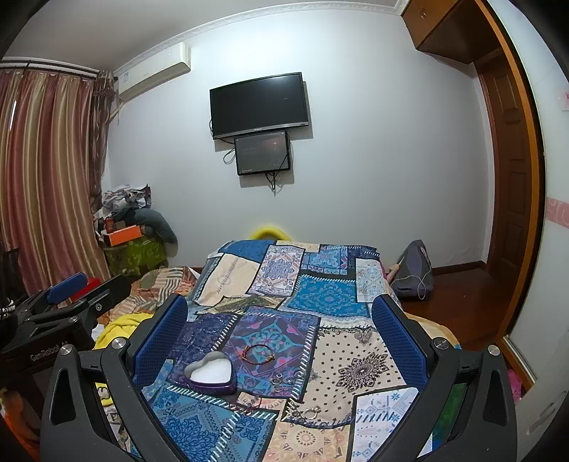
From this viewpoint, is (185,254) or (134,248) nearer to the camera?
(134,248)

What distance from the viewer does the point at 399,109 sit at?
4.252ft

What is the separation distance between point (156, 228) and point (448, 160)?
8.254 ft

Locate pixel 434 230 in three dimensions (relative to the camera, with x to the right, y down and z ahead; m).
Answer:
(1.316, -0.037, 1.506)

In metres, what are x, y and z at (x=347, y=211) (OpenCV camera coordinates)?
(0.526, -0.180, 1.592)

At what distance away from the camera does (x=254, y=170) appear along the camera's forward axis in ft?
5.06

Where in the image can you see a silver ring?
(312,413)

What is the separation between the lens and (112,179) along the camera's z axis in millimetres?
1834

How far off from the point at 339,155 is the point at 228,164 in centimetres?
84.8

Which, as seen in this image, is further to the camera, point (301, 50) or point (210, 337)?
point (301, 50)

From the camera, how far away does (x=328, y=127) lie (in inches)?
56.74

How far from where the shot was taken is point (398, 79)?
1215 millimetres

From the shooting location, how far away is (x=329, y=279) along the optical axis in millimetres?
828

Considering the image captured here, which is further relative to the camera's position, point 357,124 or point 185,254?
point 185,254

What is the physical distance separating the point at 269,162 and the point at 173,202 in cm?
94.2

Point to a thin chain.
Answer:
[248,405]

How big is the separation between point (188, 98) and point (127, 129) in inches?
30.84

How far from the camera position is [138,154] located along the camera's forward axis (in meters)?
1.73

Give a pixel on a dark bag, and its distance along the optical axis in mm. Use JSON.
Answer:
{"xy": [414, 269], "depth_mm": 1351}

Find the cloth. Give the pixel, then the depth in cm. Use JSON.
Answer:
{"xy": [330, 295], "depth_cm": 73.9}

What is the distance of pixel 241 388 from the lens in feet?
1.08
